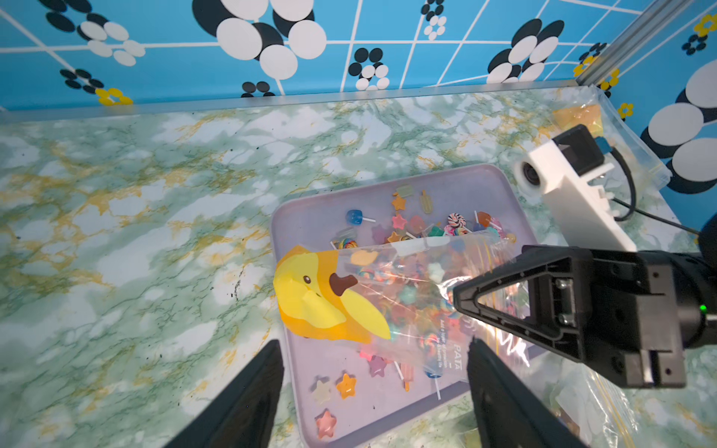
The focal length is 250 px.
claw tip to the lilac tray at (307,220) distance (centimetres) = 26.8
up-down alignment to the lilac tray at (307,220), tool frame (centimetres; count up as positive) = -7.8
